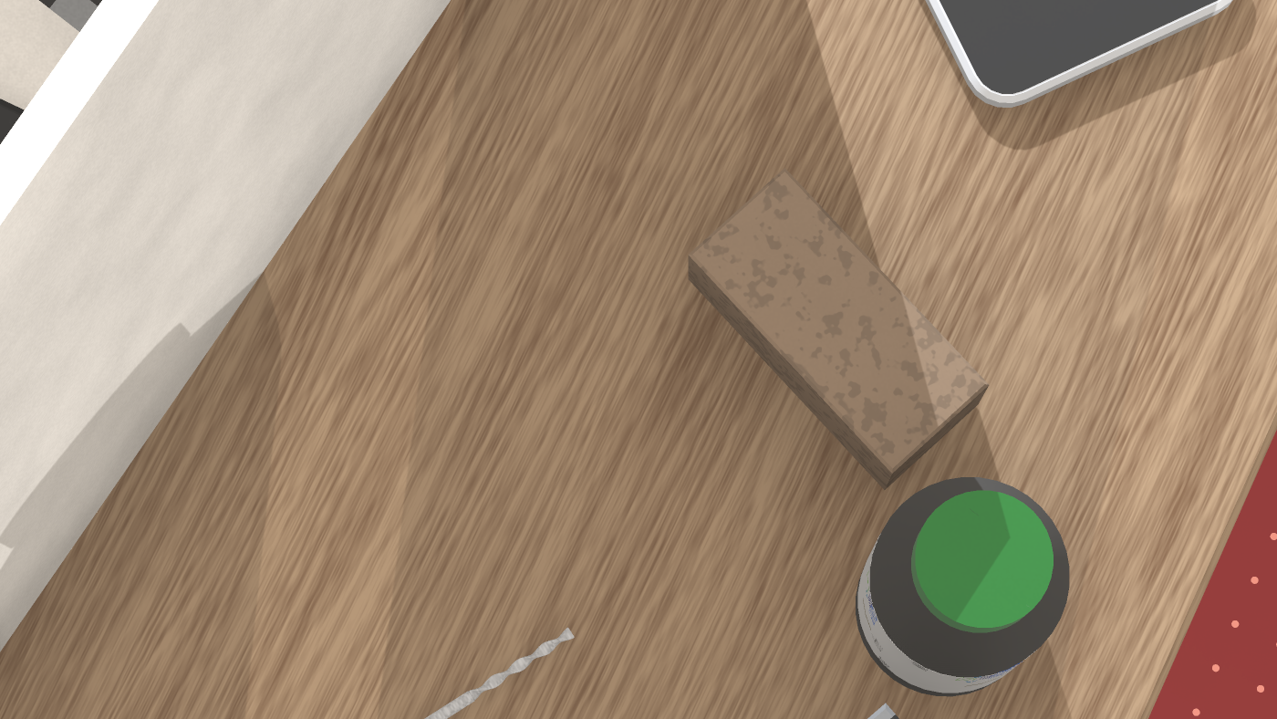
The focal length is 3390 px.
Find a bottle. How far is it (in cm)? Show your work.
Location: (961, 586)
Edge pixels: (897, 508), (1020, 662)
Span in pixels = sqrt((1020 - 897)^2 + (662 - 508)^2) = 197 px
Physical span ≈ 4.4 cm
Distance from the camera = focal length * physical span / span in pixels = 3390 * 4.4 / 197 = 75.7 cm
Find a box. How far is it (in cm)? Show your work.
Location: (835, 328)
Edge pixels: (730, 216), (939, 439)
Span in pixels = sqrt((939 - 730)^2 + (439 - 216)^2) = 306 px
Physical span ≈ 7.5 cm
Distance from the camera = focal length * physical span / span in pixels = 3390 * 7.5 / 306 = 83.1 cm
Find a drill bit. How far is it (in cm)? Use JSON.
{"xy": [499, 678], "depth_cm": 84.5}
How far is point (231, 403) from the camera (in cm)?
86.0
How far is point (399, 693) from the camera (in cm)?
84.7
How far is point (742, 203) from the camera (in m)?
0.87
